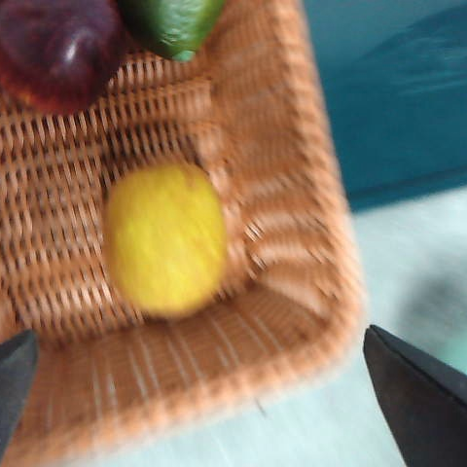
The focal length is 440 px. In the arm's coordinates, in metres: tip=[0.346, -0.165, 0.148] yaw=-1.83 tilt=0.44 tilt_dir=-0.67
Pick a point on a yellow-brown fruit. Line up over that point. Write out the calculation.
Yellow-brown fruit: at (164, 238)
Going straight down, the gripper lands at: (174, 307)
Offset right in the picture ≈ -0.005 m
Offset up in the picture ≈ 0.030 m
Picture right, in the arm's axes = (cos(yaw), sin(yaw)) = (cos(-1.83), sin(-1.83)) = (-0.256, -0.967)
Picture up, in the arm's axes = (-sin(yaw), cos(yaw)) = (0.967, -0.256)
Move = offset right × picture right + offset up × picture up = -0.005 × (-0.256, -0.967) + 0.030 × (0.967, -0.256) = (0.030, -0.003) m
New position = tip + move = (0.346, -0.165) + (0.030, -0.003) = (0.376, -0.168) m
Length of the move = √(0.030² + (-0.003)²) = 0.030 m
Lined up to begin with (within 0.02 m)? 0.030 ≥ 0.02, so no
